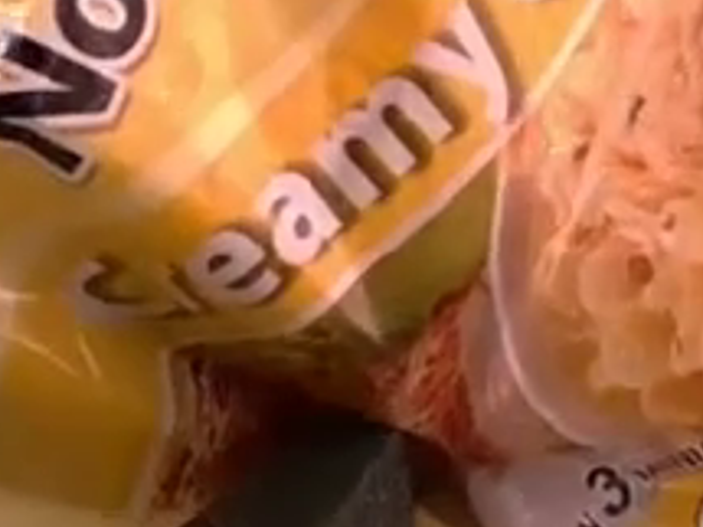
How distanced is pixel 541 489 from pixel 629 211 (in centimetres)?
2.7

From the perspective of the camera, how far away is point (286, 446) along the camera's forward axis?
92 millimetres

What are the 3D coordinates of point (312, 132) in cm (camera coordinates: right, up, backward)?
(-0.2, 0.9, -7.7)

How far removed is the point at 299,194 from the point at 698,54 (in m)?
0.034

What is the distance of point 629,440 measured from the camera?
0.090m

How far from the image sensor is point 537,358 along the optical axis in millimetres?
87

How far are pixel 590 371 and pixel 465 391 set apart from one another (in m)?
0.010

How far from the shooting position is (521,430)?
0.297 ft

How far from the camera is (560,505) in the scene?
9.3 cm

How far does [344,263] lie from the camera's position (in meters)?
0.080

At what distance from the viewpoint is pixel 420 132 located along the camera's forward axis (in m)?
0.078

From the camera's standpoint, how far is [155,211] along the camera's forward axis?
0.073 metres

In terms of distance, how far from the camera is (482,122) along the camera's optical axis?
0.259 ft

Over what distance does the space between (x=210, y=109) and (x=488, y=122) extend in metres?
0.020

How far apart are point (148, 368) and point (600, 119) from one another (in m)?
0.039

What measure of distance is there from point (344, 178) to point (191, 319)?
0.015m

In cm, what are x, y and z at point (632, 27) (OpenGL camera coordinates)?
(2.2, 1.8, -8.0)

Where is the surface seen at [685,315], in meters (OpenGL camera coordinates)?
(0.028, -0.004, -0.086)
